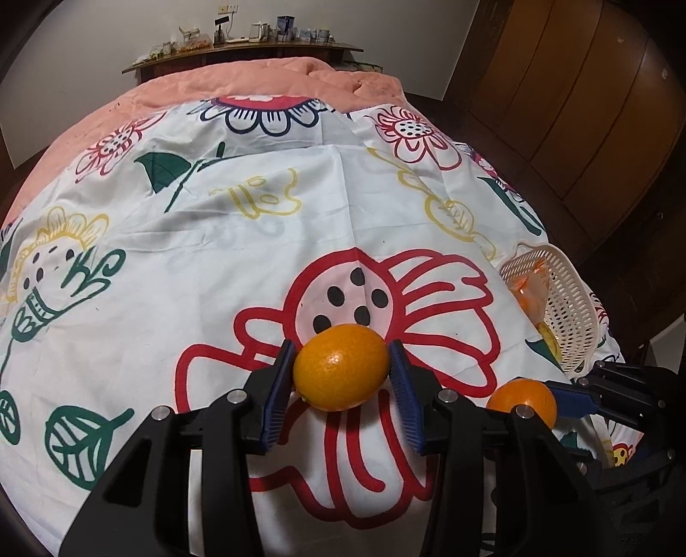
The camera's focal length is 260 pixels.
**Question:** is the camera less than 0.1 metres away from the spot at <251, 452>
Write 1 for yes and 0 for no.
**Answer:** 1

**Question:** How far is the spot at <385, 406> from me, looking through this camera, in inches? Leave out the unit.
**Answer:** 5.0

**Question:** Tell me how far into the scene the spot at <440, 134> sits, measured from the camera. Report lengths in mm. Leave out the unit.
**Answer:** 438

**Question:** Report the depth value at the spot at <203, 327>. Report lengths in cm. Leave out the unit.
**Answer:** 12.9

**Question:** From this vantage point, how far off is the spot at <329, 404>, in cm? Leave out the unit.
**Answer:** 9.9

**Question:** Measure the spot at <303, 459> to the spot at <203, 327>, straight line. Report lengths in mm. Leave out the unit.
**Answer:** 86

